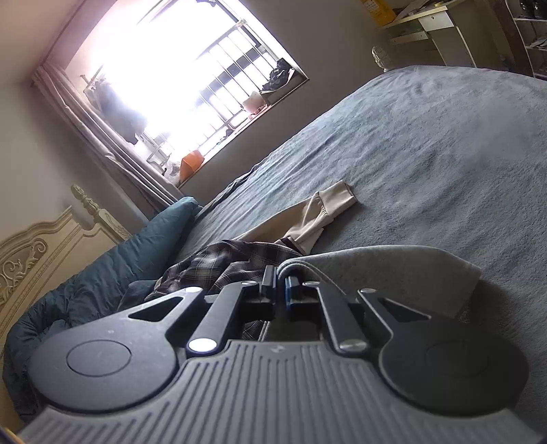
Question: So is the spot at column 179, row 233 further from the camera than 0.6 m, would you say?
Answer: yep

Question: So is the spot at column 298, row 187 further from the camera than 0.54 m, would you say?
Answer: yep

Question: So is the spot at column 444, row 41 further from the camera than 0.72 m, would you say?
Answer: yep

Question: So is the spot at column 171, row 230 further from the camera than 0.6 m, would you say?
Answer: yep

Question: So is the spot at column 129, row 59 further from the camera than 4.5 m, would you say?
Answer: nope

